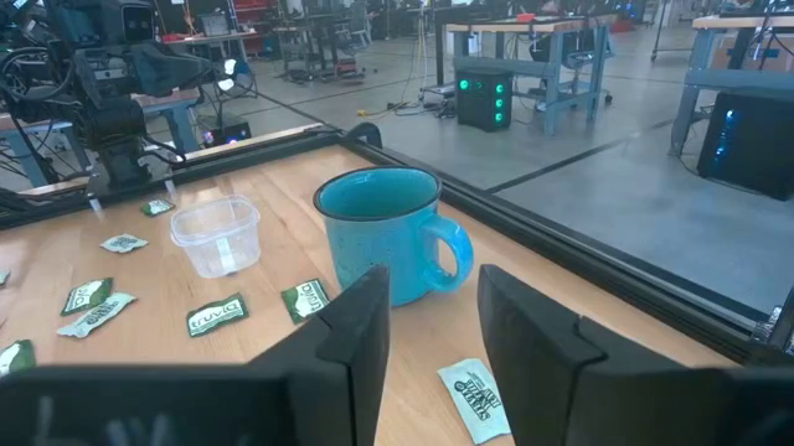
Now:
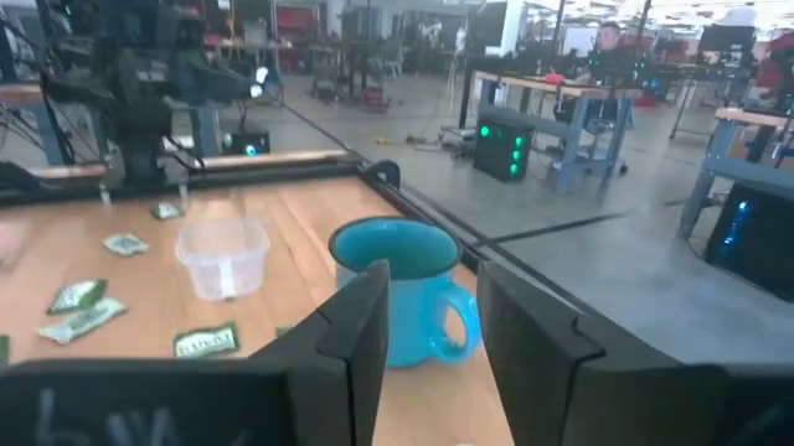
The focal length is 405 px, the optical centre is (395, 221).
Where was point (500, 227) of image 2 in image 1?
[493, 177]
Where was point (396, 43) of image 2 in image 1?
[360, 10]
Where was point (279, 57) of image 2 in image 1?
[245, 46]
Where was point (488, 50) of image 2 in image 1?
[453, 1]
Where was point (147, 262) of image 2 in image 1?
[147, 255]
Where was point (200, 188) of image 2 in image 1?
[186, 182]
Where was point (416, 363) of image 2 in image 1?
[416, 299]
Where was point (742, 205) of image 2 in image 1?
[729, 113]
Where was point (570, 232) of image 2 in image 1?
[563, 170]
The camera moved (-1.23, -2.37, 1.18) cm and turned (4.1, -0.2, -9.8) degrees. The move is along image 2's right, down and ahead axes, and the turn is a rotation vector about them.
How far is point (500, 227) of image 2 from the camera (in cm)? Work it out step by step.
Same point in image 1: (493, 177)
Lens distortion: small
Without the rotation = (493, 177) rotated by (-4.1, 0.2, 9.8) degrees = (498, 223)
Disparity in y = 223 - 227 = -4 px, too small to triangulate
Estimated depth ≈ 270.5 cm
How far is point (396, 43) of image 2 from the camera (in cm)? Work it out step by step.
Same point in image 1: (360, 10)
Lens distortion: small
Without the rotation = (360, 10) rotated by (-4.1, 0.2, 9.8) degrees = (395, 43)
Disparity in x = 395 - 396 = -1 px, too small to triangulate
Estimated depth ≈ 514.7 cm
